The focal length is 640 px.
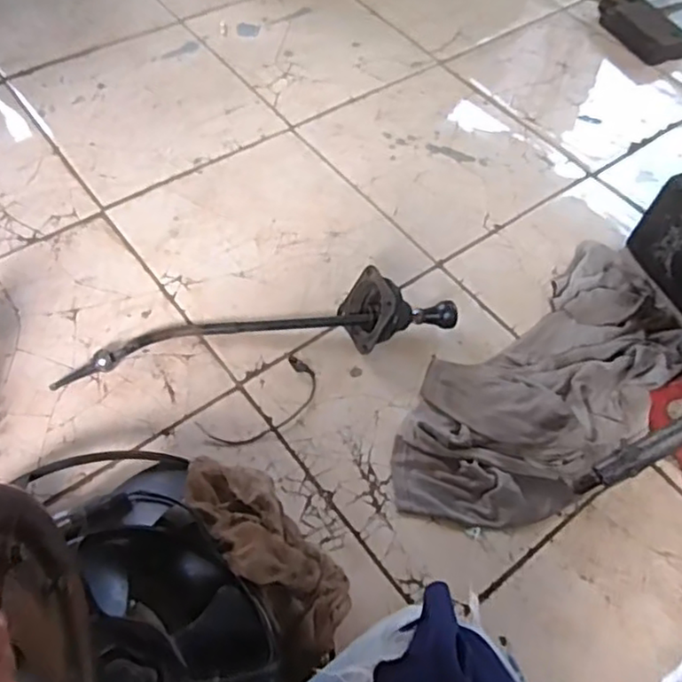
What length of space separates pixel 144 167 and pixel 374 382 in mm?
540

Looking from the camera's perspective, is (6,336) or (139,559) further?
(6,336)

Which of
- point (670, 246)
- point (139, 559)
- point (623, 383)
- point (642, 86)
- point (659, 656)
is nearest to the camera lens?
point (139, 559)

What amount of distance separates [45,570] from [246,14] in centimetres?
121.5

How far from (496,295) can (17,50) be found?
996 mm

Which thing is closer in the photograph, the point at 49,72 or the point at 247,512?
the point at 247,512

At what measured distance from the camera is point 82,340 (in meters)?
0.884

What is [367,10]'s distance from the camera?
55.06 inches

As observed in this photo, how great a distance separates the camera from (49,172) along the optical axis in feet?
3.382

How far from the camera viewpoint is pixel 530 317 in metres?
1.037

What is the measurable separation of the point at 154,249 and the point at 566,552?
716mm

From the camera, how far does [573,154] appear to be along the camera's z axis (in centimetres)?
125.8

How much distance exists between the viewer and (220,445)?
2.750 ft

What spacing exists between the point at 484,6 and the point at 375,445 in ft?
3.558

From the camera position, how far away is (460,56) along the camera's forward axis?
4.503 ft

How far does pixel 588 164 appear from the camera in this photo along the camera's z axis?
1.247 metres

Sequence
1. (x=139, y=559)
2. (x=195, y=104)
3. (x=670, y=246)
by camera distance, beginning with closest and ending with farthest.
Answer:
(x=139, y=559) → (x=670, y=246) → (x=195, y=104)

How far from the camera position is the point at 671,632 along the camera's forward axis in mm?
808

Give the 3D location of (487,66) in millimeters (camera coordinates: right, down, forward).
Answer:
(298, -571, 1365)

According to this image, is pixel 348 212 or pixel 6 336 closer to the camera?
pixel 6 336

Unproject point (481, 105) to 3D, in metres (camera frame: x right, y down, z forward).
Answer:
(0.270, -0.465, 1.296)

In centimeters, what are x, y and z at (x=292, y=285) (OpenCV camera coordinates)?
(-7.8, -8.7, 99.1)

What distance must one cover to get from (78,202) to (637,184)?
98.0 centimetres
